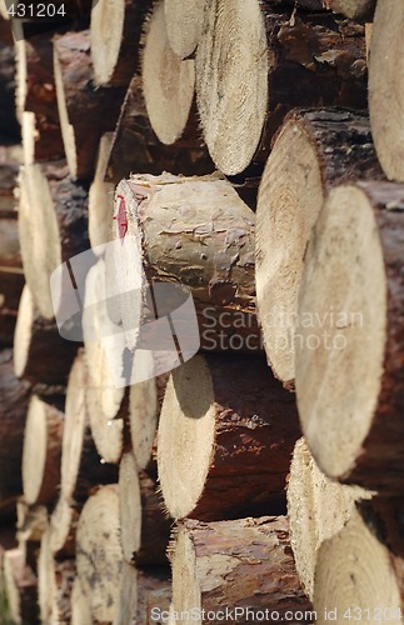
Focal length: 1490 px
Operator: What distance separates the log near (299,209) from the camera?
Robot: Maybe 1.076 metres.
